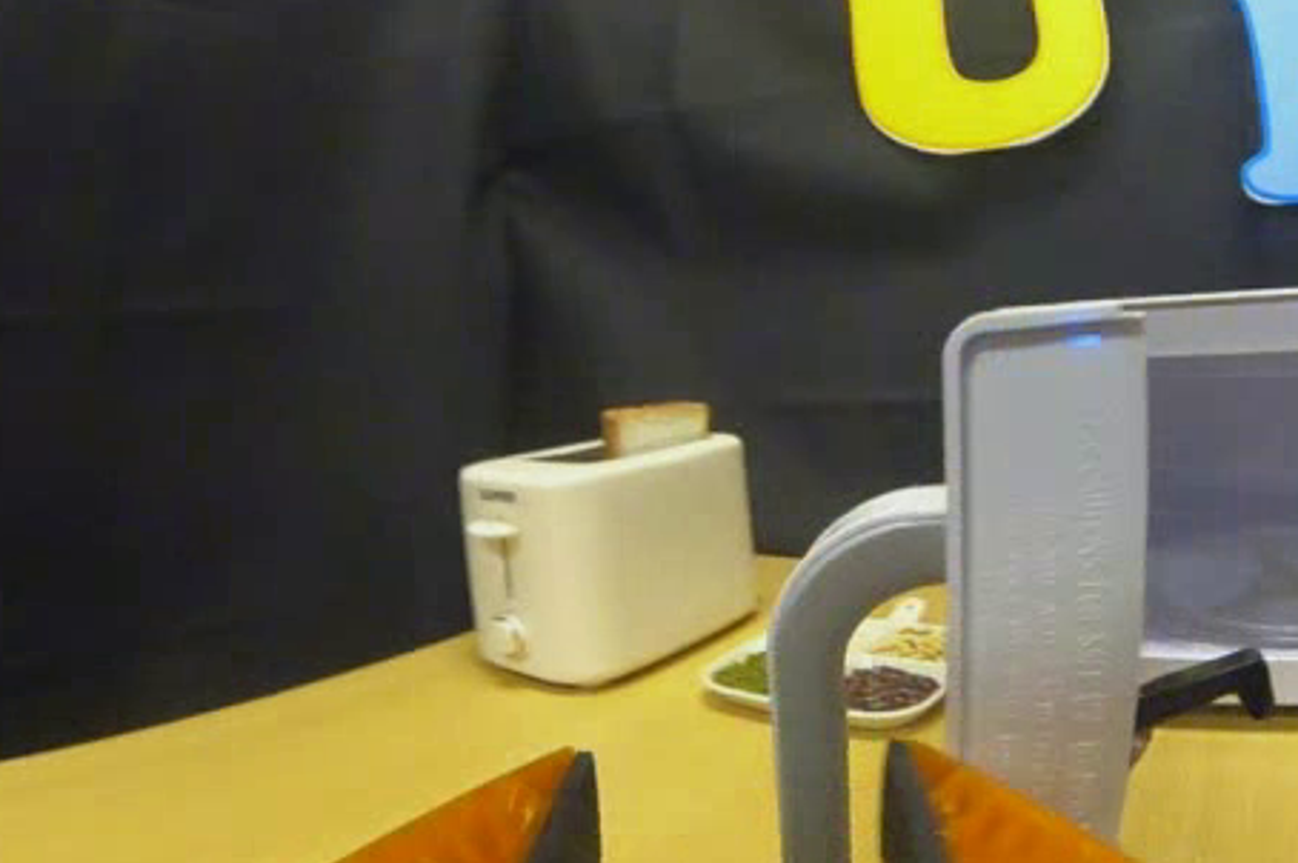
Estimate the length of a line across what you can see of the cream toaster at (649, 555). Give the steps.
Physical size ~ 19.2 cm
Edge pixels: (470, 575), (754, 545)
Size in pixels = sqrt((754 - 470)**2 + (575 - 545)**2) = 286 px
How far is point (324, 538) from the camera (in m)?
0.857
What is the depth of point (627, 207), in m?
1.025
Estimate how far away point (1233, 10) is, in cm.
71.0
